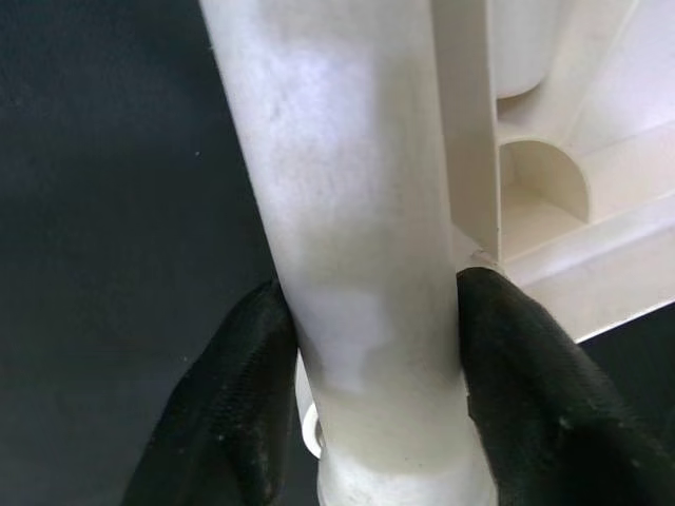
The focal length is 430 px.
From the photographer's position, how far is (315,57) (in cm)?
6.0

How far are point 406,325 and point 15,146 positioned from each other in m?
0.126

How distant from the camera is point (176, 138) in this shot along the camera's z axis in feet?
0.443

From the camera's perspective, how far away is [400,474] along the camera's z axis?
9.7 centimetres

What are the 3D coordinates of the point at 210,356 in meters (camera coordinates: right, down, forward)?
(-0.021, 0.018, 0.071)

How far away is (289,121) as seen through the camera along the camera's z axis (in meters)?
0.064

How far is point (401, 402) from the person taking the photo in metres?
0.085

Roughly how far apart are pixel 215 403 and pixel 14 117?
11.4 centimetres

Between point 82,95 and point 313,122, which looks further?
point 82,95

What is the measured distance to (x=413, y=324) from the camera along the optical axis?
0.078 meters

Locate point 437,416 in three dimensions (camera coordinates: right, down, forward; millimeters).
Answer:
(21, 36, 90)

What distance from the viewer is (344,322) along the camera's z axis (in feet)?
0.252

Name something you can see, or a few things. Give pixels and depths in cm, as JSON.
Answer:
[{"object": "white tubular leg", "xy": [348, 211], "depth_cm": 6.8}]

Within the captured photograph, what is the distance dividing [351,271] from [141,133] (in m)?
0.096

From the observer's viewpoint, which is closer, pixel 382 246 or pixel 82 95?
pixel 382 246

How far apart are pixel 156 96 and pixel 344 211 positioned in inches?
3.59

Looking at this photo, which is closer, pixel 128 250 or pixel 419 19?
pixel 419 19

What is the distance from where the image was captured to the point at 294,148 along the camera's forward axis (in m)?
0.066
